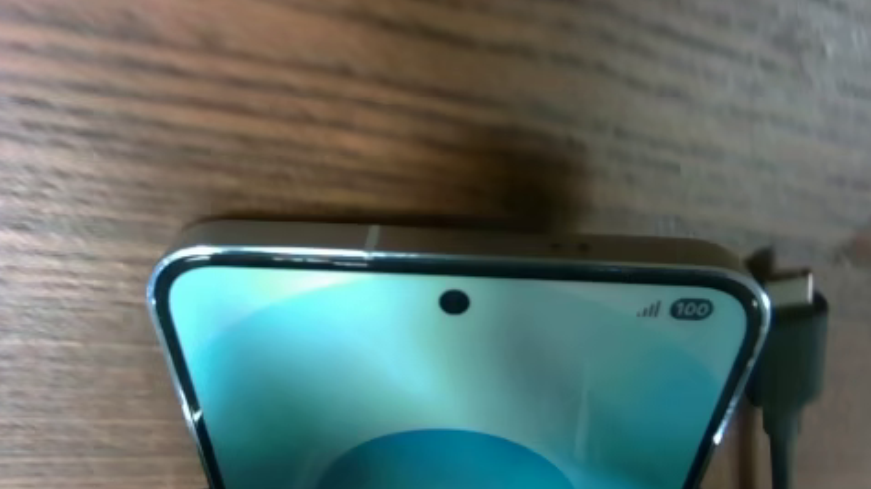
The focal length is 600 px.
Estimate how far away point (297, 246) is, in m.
0.062
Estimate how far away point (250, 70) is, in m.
0.060
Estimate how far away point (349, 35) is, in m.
0.060
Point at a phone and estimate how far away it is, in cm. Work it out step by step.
Location: (459, 389)
Edges: (193, 430), (721, 430)
Size in pixels = 721 - 193 = 528 px
Physical size ≈ 6.6 cm
Depth = focal length · physical size / size in pixels = 600 · 6.6 / 528 = 7.5 cm
